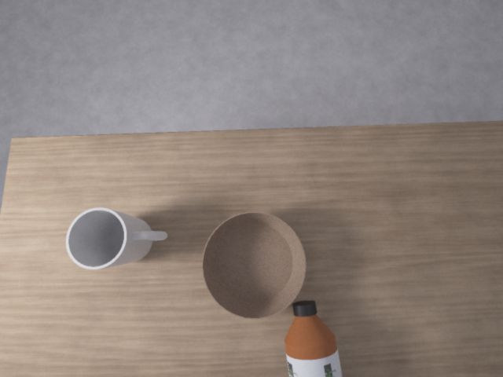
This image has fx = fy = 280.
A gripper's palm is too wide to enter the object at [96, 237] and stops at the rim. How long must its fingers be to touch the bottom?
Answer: 9.0 cm.
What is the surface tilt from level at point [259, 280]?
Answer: 0°.
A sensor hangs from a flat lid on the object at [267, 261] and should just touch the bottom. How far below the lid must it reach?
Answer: 4.7 cm.
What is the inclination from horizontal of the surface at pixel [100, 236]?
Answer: 87°.
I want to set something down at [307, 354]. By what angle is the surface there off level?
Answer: 16°.
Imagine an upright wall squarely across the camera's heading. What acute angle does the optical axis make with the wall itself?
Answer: 11°.
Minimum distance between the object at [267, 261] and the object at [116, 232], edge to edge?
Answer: 5.3 cm.
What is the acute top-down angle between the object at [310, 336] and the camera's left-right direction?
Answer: 82°.
